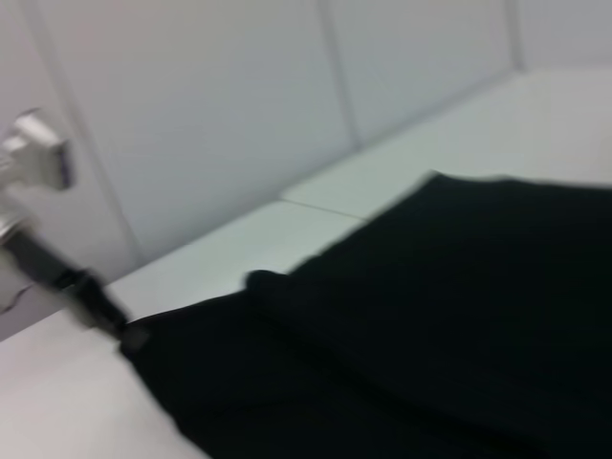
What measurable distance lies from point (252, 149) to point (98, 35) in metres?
0.265

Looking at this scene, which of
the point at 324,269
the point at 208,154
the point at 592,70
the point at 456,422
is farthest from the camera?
the point at 592,70

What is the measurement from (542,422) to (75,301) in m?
0.360

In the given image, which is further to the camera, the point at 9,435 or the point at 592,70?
the point at 592,70

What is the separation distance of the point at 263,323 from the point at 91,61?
0.444 meters

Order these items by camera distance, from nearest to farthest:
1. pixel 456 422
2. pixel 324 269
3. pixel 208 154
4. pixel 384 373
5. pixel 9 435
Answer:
1. pixel 456 422
2. pixel 384 373
3. pixel 9 435
4. pixel 324 269
5. pixel 208 154

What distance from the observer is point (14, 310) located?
2.573 ft

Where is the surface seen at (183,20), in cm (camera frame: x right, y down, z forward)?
(-17.7, -28.9, 80.1)

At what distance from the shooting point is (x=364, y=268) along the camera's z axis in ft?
1.950

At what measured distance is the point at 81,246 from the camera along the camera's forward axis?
81.2 cm

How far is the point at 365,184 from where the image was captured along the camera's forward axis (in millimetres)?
856

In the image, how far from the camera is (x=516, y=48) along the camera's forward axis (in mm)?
1122

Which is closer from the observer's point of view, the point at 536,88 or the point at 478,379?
the point at 478,379

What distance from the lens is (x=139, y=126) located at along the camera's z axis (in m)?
0.810

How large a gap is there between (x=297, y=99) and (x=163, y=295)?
0.394 meters

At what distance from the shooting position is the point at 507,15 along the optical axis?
3.565 feet

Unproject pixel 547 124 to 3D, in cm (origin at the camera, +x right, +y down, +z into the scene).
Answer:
(35.1, -15.8, 87.0)

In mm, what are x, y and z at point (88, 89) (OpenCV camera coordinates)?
(-293, -186, 767)

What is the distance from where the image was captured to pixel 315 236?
72.4 centimetres

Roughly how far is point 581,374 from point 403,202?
388mm

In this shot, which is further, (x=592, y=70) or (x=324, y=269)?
(x=592, y=70)

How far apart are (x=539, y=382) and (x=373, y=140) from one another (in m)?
0.676

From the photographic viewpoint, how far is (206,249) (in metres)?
0.795
